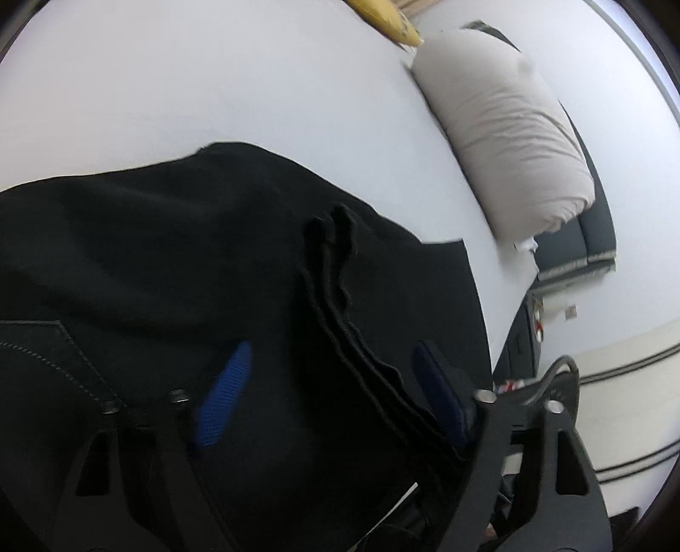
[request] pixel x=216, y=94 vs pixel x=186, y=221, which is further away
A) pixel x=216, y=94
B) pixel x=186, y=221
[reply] A
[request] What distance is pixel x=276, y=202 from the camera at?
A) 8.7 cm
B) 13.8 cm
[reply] B
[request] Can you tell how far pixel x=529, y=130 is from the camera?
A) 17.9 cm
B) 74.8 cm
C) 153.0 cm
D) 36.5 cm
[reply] D
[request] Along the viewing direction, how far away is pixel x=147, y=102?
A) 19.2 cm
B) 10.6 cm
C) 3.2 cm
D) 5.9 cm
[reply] B
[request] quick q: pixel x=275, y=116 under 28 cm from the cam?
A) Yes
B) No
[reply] A
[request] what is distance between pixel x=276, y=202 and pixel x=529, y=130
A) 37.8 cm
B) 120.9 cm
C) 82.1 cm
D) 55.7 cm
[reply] D
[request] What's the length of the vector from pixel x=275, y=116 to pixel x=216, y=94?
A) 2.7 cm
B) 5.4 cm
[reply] B
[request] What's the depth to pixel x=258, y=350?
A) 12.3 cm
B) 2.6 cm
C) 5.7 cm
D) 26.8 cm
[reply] A
